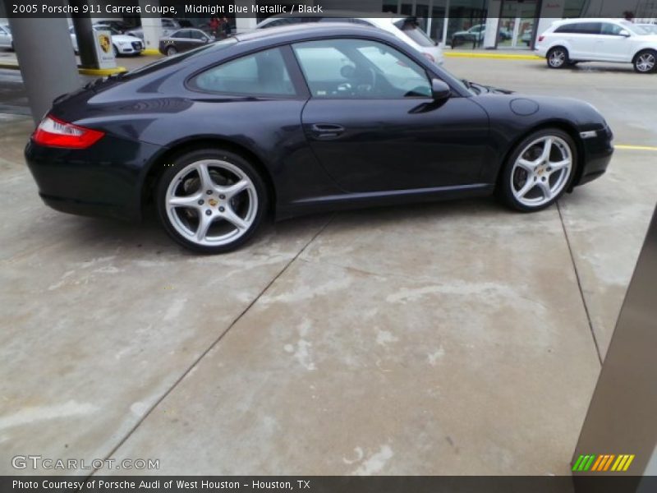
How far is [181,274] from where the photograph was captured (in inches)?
128

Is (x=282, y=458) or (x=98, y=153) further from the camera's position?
(x=98, y=153)

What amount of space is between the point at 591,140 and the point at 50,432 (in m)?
4.04

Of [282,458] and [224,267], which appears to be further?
[224,267]

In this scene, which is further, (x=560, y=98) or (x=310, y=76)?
(x=560, y=98)

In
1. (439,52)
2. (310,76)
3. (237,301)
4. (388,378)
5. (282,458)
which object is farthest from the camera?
(439,52)

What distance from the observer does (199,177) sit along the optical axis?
335 cm

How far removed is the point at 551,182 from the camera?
414cm

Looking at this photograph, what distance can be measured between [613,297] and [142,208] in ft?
9.69

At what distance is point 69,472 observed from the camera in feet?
6.27

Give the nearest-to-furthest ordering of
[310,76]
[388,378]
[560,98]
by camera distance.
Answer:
[388,378] < [310,76] < [560,98]

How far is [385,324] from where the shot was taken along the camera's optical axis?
2.72m

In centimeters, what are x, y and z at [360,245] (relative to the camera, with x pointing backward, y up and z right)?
(-361, 1, 22)

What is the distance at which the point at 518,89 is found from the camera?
11.8m

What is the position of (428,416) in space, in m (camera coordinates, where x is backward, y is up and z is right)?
(-2.13, -0.71, 0.42)

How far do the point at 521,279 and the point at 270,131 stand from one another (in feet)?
6.06

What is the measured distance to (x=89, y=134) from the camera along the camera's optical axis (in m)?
3.10

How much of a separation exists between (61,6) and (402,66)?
498 centimetres

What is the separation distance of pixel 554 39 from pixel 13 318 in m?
18.3

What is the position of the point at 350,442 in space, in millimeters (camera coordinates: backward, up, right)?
(-2010, -775, 86)

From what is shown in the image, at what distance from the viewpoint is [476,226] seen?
12.8ft

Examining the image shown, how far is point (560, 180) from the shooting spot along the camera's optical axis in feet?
13.5

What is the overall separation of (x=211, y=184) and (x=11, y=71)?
50.7 ft
